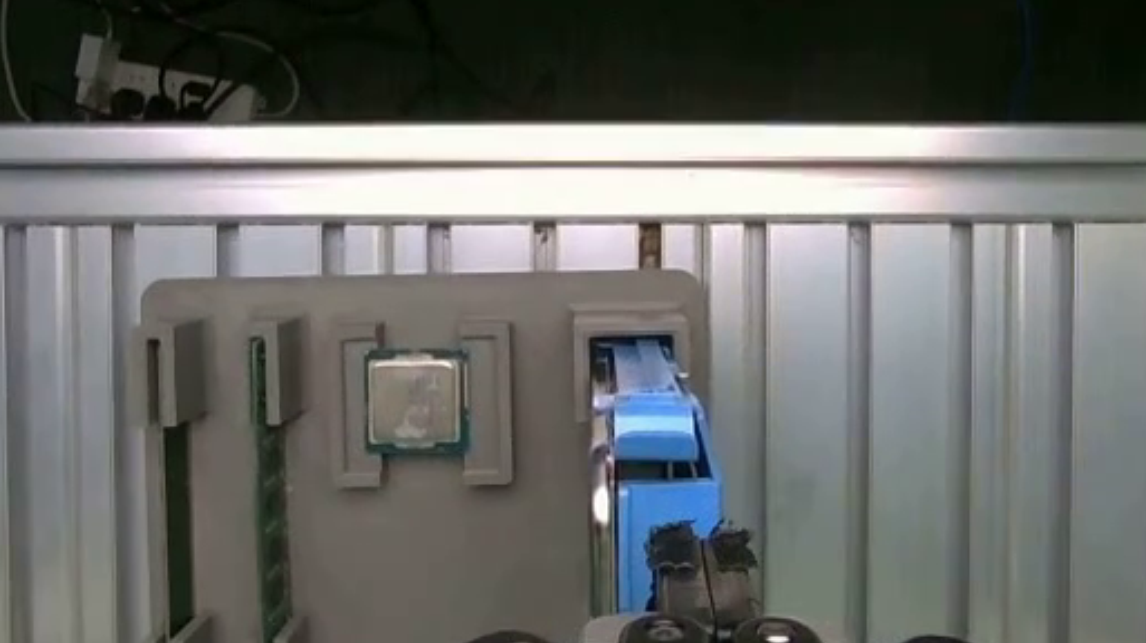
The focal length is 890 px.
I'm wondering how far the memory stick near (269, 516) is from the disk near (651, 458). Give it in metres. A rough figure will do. Around 0.19 metres.
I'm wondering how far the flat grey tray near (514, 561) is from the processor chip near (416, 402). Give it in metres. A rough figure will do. Around 0.07 metres.
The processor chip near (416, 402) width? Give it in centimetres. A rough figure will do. Around 4 centimetres.
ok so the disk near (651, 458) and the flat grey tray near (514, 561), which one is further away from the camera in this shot The flat grey tray.
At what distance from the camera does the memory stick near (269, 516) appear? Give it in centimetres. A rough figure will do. Around 31 centimetres.
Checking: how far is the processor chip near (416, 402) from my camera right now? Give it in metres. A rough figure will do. Around 0.31 metres.
